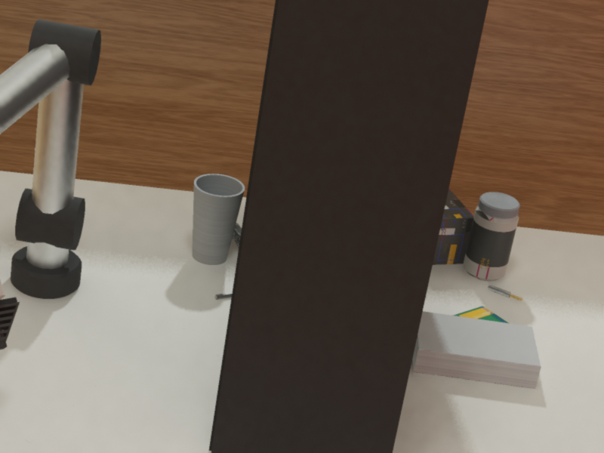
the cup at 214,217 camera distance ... 6.7 ft.
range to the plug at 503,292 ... 7.0 ft.
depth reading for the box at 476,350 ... 6.3 ft.
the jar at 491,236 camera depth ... 7.0 ft.
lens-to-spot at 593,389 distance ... 6.4 ft.
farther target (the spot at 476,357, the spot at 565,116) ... The spot at 565,116.
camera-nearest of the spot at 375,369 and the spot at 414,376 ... The spot at 375,369.
